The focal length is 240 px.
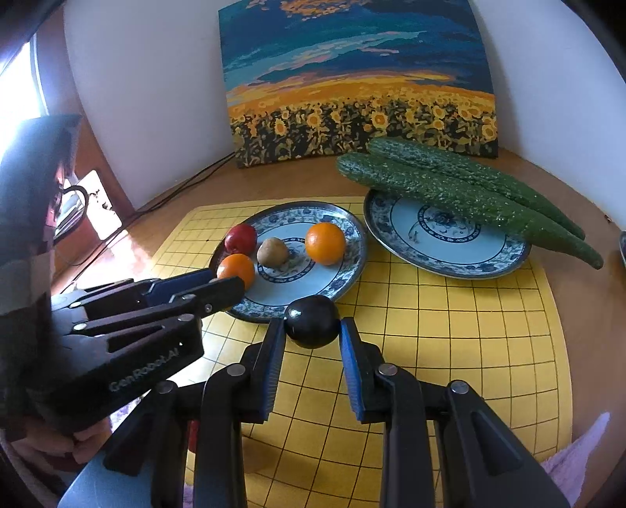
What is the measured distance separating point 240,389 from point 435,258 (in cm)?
17.3

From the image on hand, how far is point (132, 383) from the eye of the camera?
0.184ft

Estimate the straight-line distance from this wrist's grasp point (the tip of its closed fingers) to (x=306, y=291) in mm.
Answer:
62

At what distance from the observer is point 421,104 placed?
30.3 cm

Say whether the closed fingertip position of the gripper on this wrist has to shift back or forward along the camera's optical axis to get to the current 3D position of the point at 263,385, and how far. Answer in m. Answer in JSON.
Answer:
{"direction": "back", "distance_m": 0.057}

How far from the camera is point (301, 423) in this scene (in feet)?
0.406

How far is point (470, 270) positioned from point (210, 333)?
0.712 ft

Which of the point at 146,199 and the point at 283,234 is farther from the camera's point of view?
the point at 146,199

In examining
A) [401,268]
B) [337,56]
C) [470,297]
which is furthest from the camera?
[337,56]

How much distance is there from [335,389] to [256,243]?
0.161 meters

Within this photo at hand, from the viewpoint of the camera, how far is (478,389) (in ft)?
0.362

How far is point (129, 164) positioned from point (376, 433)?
2.071 feet

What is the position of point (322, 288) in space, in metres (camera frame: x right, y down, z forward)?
(0.007, 0.020, 0.188)

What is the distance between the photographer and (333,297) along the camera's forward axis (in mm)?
165

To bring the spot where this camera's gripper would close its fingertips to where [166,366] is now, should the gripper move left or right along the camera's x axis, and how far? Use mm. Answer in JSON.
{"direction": "left", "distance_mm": 56}

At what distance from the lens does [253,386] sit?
0.072 m

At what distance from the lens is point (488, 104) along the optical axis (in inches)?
10.26

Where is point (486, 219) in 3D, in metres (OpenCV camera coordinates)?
(0.144, -0.036, 0.161)

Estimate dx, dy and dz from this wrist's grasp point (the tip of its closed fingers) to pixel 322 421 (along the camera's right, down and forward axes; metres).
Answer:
(0.004, 0.060, -0.006)

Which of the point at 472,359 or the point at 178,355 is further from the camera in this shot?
the point at 472,359

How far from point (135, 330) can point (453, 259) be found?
0.216 meters

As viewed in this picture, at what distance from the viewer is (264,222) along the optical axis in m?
0.259

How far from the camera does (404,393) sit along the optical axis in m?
0.064

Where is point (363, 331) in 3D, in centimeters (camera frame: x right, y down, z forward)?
(3.4, 4.8, 16.1)

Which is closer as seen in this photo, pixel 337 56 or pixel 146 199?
pixel 337 56

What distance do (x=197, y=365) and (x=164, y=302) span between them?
0.200 feet

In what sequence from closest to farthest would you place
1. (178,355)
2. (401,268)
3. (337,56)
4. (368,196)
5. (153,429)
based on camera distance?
(153,429), (178,355), (401,268), (368,196), (337,56)
